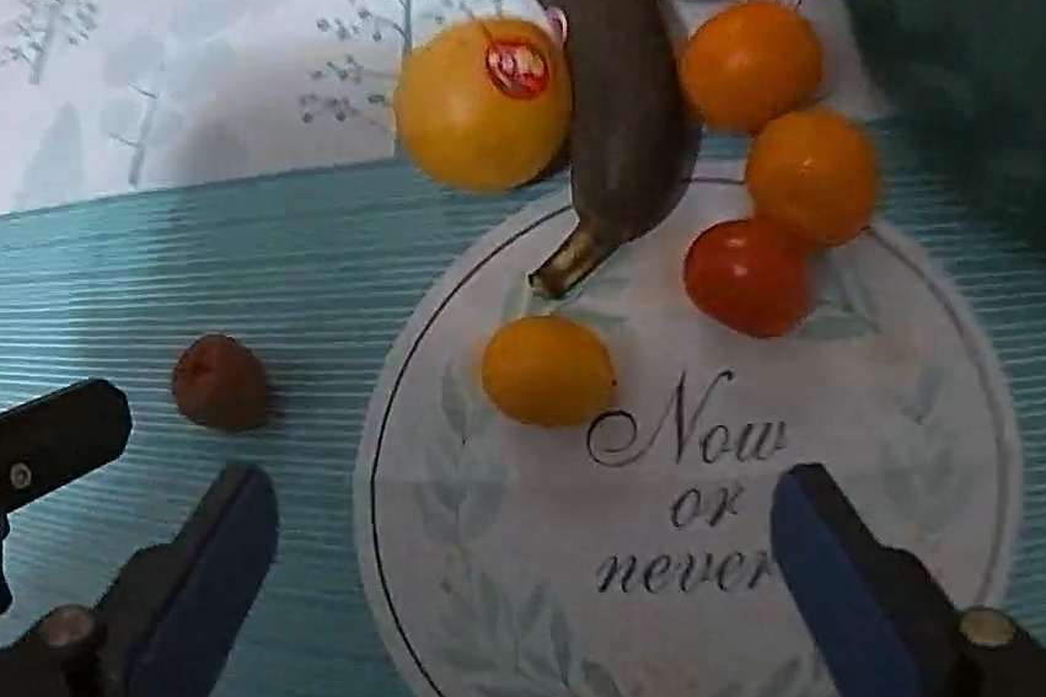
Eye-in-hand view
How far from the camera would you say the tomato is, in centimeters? 19.5 cm
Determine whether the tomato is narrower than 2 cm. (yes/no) no
